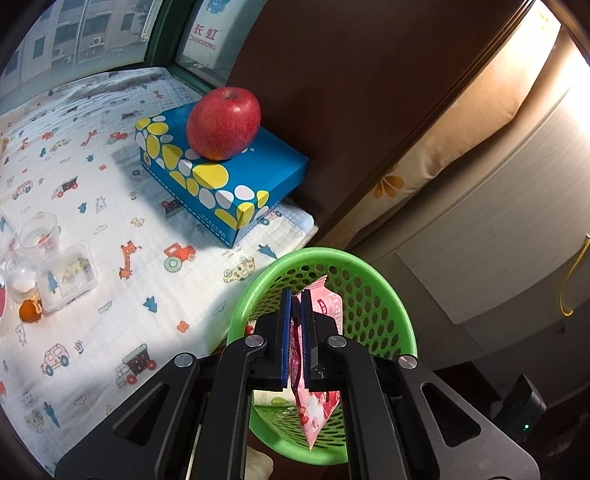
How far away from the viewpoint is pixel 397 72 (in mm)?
202

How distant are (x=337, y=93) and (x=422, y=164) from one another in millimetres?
370

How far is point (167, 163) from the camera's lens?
23.6 cm

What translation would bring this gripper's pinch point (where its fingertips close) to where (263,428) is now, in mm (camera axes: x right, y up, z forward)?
(-29, -129, 14)

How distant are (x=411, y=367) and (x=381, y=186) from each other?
0.608 metres

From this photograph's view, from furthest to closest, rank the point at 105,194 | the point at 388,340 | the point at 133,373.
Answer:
the point at 388,340 > the point at 105,194 > the point at 133,373

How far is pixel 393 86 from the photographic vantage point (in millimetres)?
216

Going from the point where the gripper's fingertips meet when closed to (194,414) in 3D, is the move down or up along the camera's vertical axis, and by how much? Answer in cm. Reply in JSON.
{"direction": "down", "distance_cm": 2.3}

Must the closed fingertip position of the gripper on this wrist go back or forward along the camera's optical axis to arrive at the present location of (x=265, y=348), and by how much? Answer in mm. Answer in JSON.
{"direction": "back", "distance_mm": 52}

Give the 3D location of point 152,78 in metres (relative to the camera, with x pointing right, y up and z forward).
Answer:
(-0.409, 0.454, 0.427)

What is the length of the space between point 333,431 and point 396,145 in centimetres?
39.8

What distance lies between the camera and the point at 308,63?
0.248 meters

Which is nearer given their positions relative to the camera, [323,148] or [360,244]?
[323,148]

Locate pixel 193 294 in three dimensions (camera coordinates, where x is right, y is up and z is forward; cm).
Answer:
(-11.8, -6.4, 23.5)

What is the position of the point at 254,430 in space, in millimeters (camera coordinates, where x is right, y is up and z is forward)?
(-37, -165, 142)

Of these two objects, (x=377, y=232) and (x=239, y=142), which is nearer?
(x=239, y=142)

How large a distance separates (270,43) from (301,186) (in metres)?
0.247

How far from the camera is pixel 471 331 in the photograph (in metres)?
0.565

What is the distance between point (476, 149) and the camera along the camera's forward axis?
44.7cm

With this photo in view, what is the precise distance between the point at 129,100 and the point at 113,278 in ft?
1.459

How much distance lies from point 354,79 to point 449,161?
39.8 centimetres

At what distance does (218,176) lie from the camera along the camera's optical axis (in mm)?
235

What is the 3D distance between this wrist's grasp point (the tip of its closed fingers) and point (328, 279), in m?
0.211

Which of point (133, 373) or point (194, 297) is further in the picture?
point (194, 297)

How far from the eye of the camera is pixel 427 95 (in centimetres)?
19.8

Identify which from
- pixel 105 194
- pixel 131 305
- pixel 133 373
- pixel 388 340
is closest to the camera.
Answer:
pixel 133 373

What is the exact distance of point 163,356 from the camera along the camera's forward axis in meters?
0.182
